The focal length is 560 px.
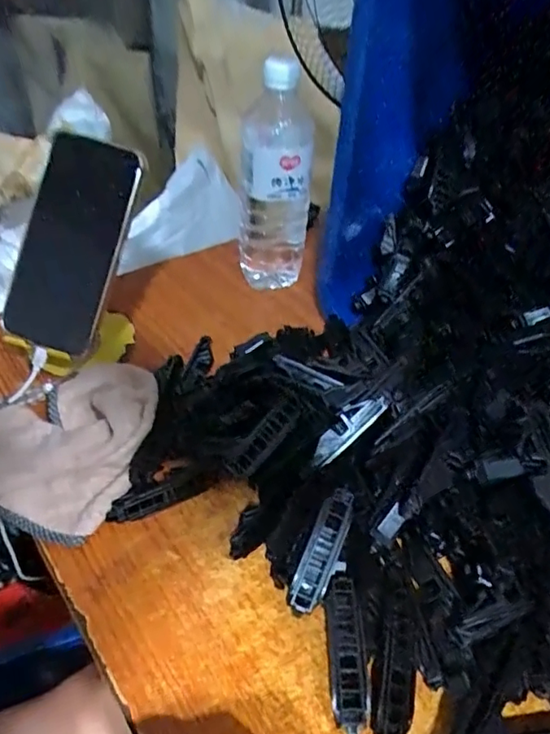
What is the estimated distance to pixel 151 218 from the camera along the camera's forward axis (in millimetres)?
772

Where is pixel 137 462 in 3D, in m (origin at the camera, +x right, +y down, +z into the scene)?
(-0.097, 0.067, 0.393)

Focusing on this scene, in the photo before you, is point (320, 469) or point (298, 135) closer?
point (320, 469)

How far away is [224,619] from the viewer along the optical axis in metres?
0.331

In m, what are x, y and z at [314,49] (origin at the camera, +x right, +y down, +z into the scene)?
(0.051, -0.411, 0.723)

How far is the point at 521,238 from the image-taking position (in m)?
0.476

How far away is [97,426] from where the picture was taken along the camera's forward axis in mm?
401

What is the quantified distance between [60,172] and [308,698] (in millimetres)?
409

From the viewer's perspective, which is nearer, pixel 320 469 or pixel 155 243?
pixel 320 469

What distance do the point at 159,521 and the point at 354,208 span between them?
304mm

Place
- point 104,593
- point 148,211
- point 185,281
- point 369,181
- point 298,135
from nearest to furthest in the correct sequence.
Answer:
point 104,593
point 369,181
point 298,135
point 185,281
point 148,211

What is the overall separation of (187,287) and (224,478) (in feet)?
0.842

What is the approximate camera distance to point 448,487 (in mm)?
329

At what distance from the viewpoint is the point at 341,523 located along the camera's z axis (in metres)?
0.348

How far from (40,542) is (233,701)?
0.154 m

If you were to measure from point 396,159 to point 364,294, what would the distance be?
11.9cm

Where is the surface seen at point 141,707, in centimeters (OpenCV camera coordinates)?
(-7.0, 17.9, 29.4)

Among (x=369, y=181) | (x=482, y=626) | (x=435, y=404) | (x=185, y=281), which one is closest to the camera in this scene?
(x=482, y=626)

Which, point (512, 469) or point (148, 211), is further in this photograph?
point (148, 211)

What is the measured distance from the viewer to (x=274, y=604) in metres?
0.340

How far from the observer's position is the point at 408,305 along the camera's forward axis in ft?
1.543

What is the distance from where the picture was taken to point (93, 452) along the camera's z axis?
385 millimetres

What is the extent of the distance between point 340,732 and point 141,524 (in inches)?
6.67
